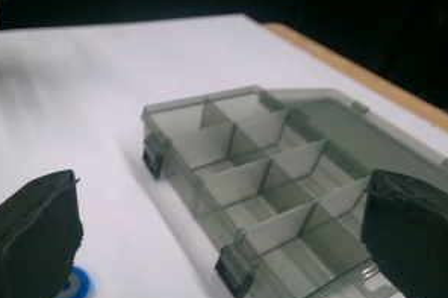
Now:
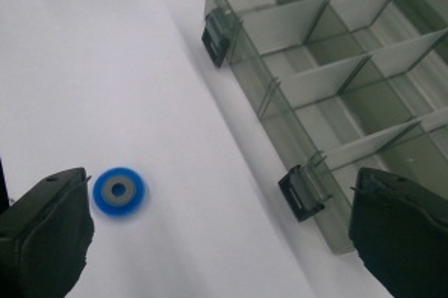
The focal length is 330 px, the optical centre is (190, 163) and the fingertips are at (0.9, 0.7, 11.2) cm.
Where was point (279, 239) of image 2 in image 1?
out of view
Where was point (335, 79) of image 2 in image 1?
[251, 179]
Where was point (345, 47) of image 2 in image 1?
[257, 157]
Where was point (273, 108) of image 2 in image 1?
[202, 204]
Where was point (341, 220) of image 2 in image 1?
[275, 297]
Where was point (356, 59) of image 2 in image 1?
[262, 161]
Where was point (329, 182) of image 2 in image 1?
[251, 253]
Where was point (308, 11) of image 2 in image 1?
[223, 133]
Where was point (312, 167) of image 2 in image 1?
[237, 244]
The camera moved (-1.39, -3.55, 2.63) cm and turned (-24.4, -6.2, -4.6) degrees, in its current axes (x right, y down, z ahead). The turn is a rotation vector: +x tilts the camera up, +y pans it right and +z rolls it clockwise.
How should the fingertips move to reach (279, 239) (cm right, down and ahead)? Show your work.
Same point in image 1: out of view, so can't triangulate
Depth ~ 18.8 cm
Right of the camera = (x - centre x) * depth / focal length = (279 - 190) * 18.8 / 330 = 5.1 cm
Down from the camera = (y - centre y) * depth / focal length = (239 - 163) * 18.8 / 330 = 4.3 cm
Offset = (right, down, depth) - fingertips = (5.1, 4.3, 18.8) - (0.9, 0.7, 11.2) = (4.2, 3.6, 7.6) cm
Between the fingers? no
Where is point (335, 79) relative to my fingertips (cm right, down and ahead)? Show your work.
Same point in image 1: (251, 179)
Lens distortion: small
With the camera's turn undone = (251, 179) rotated by (24.4, 6.2, 4.6) degrees = (300, 38)
Shift in y = 38 - 79 = -41 px
Pixels from centre = 38 - 163 = -125 px
Depth = (focal length * move down - pixels from centre * move ahead) / shift = (330 * (-3.55) - (-125) * 2.63) / (-41) = (-1171.5 - (-328.75)) / (-41) = -842.75 / (-41) = 20.6 cm
Right of the camera = (x - centre x) * depth / focal length = (335 - 190) * 20.6 / 330 = 9.1 cm
Down from the camera = (y - centre y) * depth / focal length = (79 - 163) * 20.6 / 330 = -5.2 cm
Offset = (right, down, depth) - fingertips = (9.1, -5.2, 20.6) - (0.9, 0.7, 11.2) = (8.2, -5.9, 9.4) cm
Between the fingers? no
